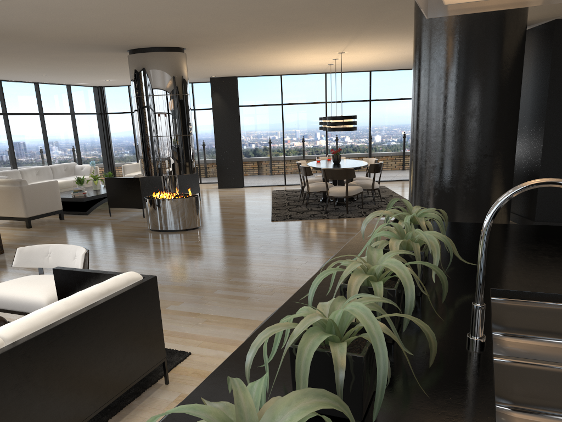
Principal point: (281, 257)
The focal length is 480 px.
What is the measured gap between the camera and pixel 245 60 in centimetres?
889

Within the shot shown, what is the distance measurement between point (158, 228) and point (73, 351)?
5529 millimetres

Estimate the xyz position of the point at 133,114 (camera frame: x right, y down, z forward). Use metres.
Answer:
(-4.07, -3.96, 13.38)

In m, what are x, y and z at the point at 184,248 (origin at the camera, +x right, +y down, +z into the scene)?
(-1.34, -0.12, 6.68)

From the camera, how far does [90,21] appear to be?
5.16 metres

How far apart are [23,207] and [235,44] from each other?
4.61 meters

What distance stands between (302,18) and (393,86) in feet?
23.7

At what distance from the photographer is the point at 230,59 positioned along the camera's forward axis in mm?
8658

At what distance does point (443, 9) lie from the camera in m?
2.10

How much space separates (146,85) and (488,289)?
6.70 meters

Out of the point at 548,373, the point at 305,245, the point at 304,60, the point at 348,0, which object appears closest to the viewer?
the point at 548,373

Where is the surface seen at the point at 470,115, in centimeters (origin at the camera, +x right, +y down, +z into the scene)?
(131, -99, 336)

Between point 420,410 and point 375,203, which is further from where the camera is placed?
point 375,203

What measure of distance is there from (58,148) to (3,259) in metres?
6.46

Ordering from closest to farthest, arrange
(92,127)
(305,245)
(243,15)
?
(243,15), (305,245), (92,127)

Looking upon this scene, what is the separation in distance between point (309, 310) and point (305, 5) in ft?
15.2

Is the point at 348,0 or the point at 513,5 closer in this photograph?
the point at 513,5

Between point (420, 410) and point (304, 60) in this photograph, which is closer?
point (420, 410)

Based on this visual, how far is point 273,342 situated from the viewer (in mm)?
1292

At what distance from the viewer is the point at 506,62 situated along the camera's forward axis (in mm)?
3340

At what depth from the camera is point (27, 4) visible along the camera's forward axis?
4.34m

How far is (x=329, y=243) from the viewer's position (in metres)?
6.61

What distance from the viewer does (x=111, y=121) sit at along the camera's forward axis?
1344 centimetres
